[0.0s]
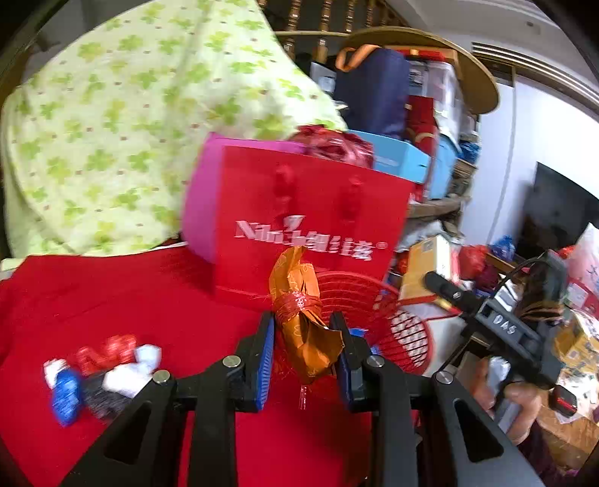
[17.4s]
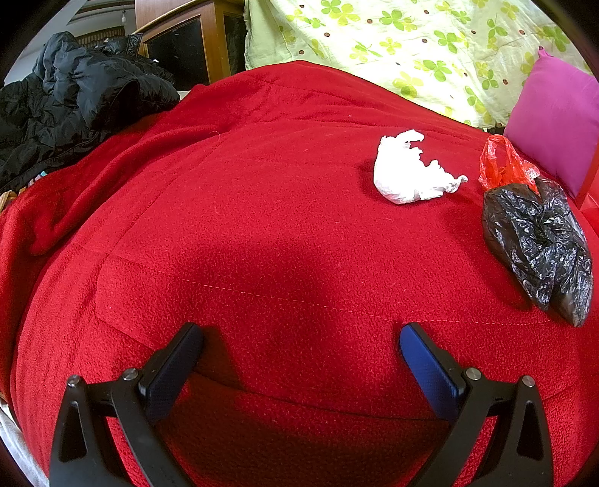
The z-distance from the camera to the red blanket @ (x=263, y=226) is 6.0 in.
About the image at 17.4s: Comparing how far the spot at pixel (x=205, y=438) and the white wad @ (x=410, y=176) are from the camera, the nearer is the spot at pixel (x=205, y=438).
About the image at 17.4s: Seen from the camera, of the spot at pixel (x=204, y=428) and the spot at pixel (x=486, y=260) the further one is the spot at pixel (x=486, y=260).
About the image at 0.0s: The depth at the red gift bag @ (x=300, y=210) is 16.1 in.
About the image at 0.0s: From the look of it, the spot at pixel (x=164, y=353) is 13.1 in from the camera.
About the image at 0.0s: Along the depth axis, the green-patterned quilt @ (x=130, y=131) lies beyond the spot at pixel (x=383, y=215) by 11.1 in.
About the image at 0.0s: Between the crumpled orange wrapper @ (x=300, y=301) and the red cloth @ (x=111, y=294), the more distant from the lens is the red cloth.
